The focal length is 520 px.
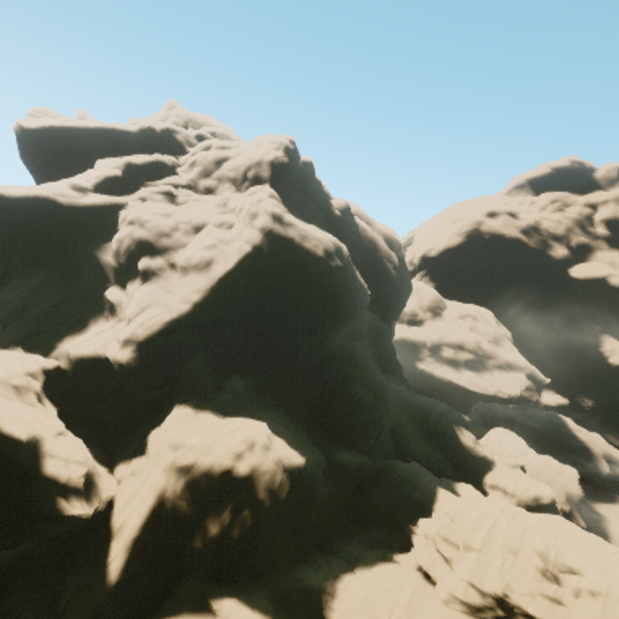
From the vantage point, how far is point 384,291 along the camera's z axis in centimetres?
6583

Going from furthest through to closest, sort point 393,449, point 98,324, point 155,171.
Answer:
1. point 155,171
2. point 393,449
3. point 98,324

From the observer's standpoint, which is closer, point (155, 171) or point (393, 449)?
point (393, 449)

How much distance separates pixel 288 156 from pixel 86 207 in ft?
66.5

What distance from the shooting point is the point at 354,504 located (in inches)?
1404

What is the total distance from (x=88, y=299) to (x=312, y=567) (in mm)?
25736

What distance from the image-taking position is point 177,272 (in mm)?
40678

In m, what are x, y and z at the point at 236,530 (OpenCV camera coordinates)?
(-3.82, 11.62, 26.13)

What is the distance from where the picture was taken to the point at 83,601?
933 inches

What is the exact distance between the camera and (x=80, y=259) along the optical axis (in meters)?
43.9

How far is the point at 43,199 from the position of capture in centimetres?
4355

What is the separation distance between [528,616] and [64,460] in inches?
975

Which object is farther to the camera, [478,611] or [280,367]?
[280,367]

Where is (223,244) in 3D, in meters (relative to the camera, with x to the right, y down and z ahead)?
(-6.72, -4.87, 42.00)

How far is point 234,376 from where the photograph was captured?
1478 inches

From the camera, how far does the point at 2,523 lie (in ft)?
77.2

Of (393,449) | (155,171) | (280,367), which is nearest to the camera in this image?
(280,367)

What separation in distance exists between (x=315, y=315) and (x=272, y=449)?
14436 mm

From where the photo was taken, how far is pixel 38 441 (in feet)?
82.6

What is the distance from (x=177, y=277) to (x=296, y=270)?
9429 mm

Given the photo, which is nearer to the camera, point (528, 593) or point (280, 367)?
point (528, 593)

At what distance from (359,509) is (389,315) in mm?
33111

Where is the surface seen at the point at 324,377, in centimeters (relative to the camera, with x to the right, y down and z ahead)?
(125, 583, 4290)
